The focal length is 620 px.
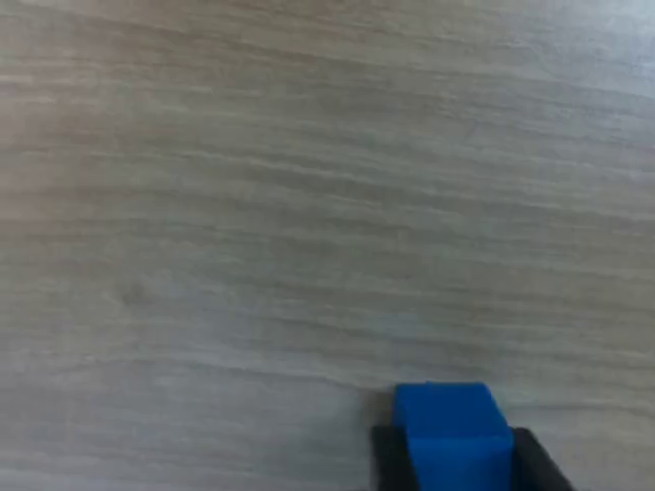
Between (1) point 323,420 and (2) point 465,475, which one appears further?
(1) point 323,420

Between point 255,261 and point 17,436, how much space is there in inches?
3.18

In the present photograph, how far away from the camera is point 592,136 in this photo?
15.4 centimetres

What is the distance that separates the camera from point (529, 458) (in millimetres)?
137

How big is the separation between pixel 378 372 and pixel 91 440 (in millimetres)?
80

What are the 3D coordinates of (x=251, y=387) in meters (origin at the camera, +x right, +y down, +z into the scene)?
(-0.020, 0.038, 0.169)

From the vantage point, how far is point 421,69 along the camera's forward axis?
148mm

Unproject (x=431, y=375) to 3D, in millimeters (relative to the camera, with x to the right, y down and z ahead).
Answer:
(29, 35, 170)

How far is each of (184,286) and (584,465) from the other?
0.12 metres

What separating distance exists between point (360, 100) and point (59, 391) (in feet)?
0.36

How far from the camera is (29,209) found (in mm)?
153

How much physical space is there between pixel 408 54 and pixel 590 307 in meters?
0.08

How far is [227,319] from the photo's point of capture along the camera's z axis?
0.535 ft

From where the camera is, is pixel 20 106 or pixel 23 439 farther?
pixel 23 439

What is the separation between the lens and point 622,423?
0.583 ft

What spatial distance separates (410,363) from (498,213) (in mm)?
46

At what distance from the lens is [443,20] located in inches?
5.71

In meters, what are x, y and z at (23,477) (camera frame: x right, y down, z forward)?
(-0.083, 0.063, 0.173)

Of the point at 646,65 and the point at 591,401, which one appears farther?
the point at 591,401

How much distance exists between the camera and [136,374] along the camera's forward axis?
166 mm

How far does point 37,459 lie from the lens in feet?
0.56
